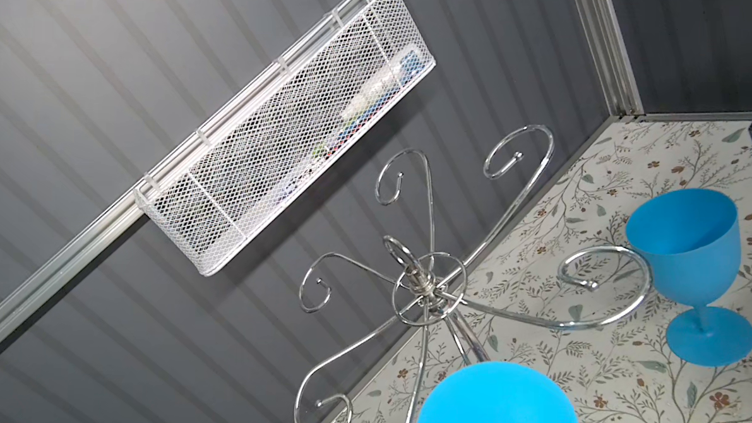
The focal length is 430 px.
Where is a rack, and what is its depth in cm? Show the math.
Location: (280, 134)
Edges: (168, 236), (409, 14)
Span in the image = sqrt((409 - 168)**2 + (236 - 14)**2) = 328 px
True span ~ 38.3 cm
Distance = focal length * true span / span in the image = 430 * 38.3 / 328 = 50.2 cm
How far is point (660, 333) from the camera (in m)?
0.503
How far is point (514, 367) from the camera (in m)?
0.223
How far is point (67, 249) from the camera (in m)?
0.535
